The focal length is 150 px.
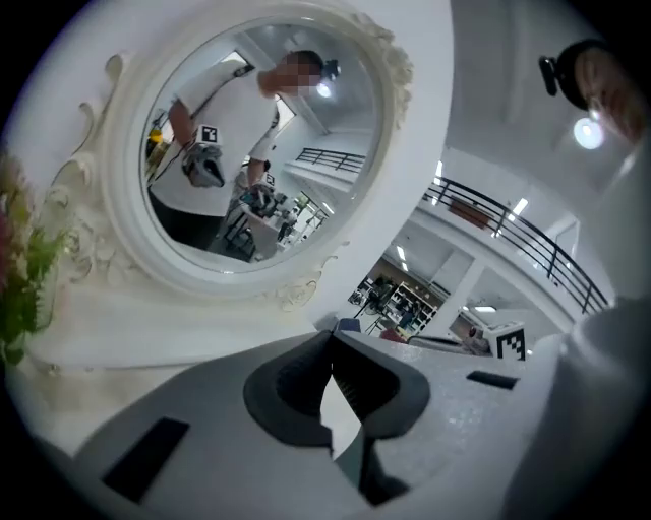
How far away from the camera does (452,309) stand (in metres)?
1.820

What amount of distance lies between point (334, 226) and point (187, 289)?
361 mm

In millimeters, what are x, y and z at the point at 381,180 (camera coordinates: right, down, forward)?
(153, -219, 391)

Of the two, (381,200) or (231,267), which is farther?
(381,200)

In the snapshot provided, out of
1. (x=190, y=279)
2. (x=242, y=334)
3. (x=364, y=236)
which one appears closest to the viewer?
(x=190, y=279)

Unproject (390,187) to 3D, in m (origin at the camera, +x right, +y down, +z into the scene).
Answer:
(0.209, -0.238, 0.467)

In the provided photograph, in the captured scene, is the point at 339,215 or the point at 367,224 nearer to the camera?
the point at 339,215

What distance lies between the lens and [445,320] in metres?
1.834

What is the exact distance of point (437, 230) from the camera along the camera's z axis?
2232 mm

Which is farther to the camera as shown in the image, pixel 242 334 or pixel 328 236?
pixel 328 236

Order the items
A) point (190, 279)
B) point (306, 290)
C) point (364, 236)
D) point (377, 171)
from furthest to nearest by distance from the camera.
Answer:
point (364, 236) → point (306, 290) → point (377, 171) → point (190, 279)

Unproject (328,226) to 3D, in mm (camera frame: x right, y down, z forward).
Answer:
(2, -86, 416)

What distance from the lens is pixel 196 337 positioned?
0.210 meters

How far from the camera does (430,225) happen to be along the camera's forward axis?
231.3 cm

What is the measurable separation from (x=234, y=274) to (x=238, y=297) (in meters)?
0.053

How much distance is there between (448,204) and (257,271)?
335.7 centimetres

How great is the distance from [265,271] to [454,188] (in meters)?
3.590

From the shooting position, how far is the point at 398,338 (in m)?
2.279

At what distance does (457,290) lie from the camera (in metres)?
1.851

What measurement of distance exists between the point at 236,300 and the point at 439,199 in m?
3.441

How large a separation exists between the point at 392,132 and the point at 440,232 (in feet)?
8.359

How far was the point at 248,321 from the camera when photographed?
34.0 centimetres

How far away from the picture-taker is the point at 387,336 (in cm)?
245.1
